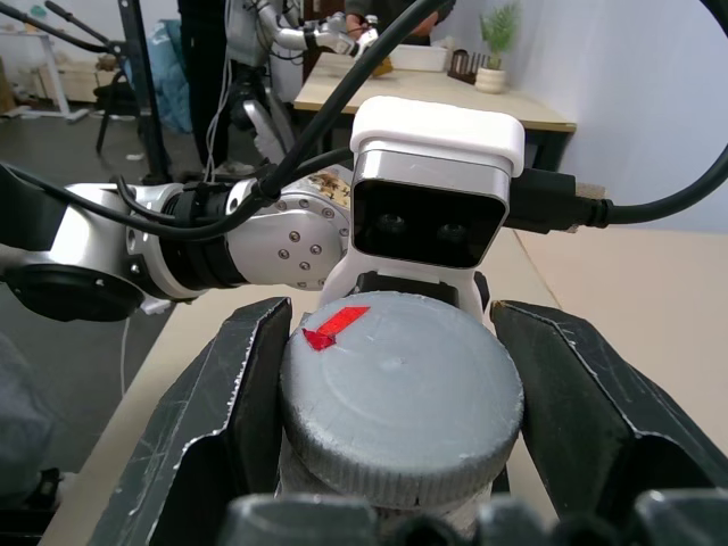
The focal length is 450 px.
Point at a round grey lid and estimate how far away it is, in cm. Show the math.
Pixel: (403, 410)
Edges: (283, 400), (522, 400)
Apparent size = 522 - 283 = 239 px
Real size ≈ 4.2 cm
Depth = focal length * real size / apparent size = 450 * 4.2 / 239 = 7.9 cm
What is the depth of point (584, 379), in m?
0.068
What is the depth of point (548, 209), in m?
0.137
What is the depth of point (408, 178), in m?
0.114
